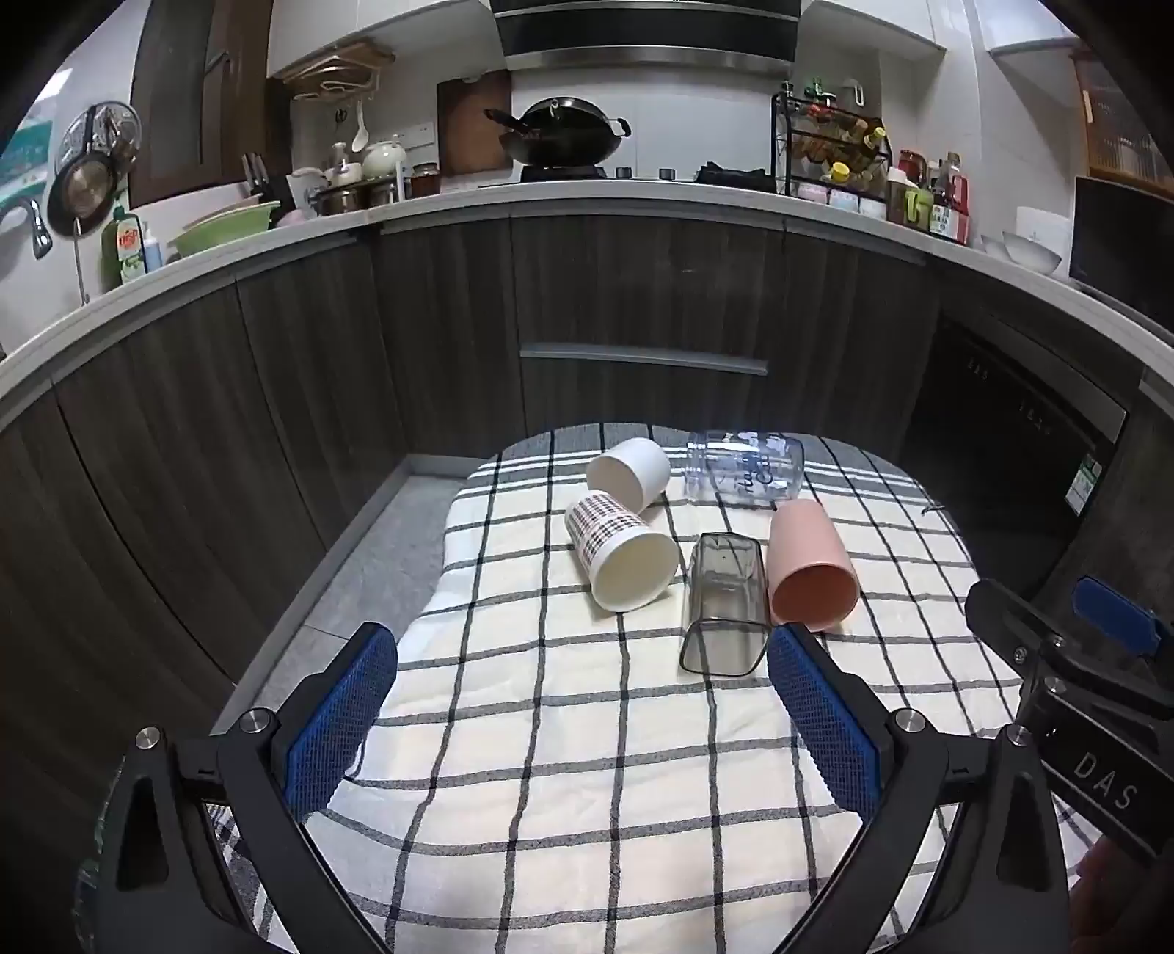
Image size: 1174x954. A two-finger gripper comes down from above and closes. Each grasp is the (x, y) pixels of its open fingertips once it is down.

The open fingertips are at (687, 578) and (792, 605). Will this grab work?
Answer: No

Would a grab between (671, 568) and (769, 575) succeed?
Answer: No

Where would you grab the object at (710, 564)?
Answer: [[668, 584], [776, 615]]

